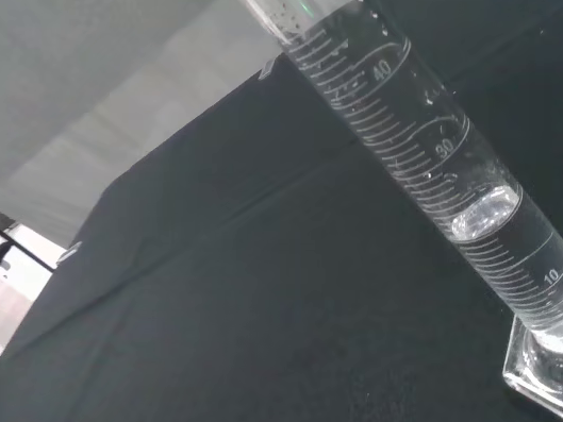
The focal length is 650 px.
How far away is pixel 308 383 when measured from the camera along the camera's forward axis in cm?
31.8

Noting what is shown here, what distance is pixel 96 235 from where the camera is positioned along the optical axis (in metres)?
0.824

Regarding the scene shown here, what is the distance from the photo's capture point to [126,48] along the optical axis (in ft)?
6.133

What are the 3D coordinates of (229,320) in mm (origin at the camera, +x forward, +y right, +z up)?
(420, -34, -71)

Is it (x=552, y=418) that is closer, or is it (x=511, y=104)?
(x=552, y=418)

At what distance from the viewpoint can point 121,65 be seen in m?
1.911

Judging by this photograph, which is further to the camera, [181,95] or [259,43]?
[181,95]

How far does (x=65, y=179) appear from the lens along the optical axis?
2.261 metres

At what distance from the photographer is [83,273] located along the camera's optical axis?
743 mm

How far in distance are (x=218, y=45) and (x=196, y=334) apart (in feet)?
4.953

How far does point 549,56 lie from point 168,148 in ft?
1.910

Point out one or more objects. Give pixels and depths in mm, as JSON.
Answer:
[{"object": "cylinder", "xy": [440, 189], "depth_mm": 187}]

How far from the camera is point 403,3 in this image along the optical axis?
0.609 meters

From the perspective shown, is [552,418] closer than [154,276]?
Yes

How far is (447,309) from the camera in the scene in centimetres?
28.6

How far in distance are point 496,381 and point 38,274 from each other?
3.590 meters

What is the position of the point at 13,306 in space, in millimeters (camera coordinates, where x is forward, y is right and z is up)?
(2771, -1133, -406)

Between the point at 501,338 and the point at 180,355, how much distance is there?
0.241 m
